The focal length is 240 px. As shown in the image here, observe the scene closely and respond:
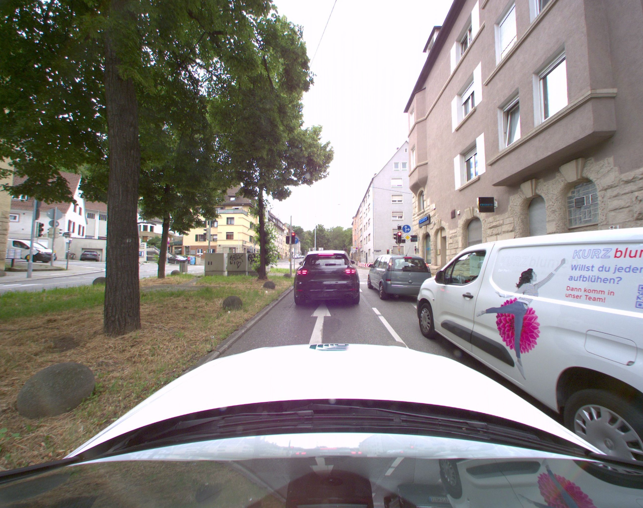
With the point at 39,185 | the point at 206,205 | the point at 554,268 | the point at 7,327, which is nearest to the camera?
the point at 554,268

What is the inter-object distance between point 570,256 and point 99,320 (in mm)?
6580

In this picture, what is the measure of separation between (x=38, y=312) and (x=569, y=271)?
7.98m

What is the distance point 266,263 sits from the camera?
1214 cm

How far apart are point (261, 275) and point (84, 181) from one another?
748 cm

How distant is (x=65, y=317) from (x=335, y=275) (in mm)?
5468

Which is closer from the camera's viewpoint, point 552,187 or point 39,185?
point 39,185

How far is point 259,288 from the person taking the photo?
373 inches

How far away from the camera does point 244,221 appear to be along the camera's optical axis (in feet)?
163

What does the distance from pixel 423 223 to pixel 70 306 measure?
17463 mm

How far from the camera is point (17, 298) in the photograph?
6.32 meters

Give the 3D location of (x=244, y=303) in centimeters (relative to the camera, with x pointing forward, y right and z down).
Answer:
(634, -213, 134)

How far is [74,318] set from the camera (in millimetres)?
4273

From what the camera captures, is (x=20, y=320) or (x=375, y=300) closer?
(x=20, y=320)

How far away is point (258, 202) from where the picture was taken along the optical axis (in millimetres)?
12096

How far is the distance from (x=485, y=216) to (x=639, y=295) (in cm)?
1042

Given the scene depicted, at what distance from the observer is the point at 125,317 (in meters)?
3.74

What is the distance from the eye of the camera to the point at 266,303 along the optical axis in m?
6.91

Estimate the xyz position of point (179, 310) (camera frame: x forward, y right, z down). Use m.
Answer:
(5.47, -3.31, 1.29)

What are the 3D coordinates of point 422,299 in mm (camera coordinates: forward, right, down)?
(4917, 1967, 952)

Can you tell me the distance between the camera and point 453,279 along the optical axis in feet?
12.9

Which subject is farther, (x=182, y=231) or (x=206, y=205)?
(x=206, y=205)

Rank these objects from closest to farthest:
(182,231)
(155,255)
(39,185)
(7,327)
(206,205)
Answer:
(7,327)
(39,185)
(182,231)
(206,205)
(155,255)
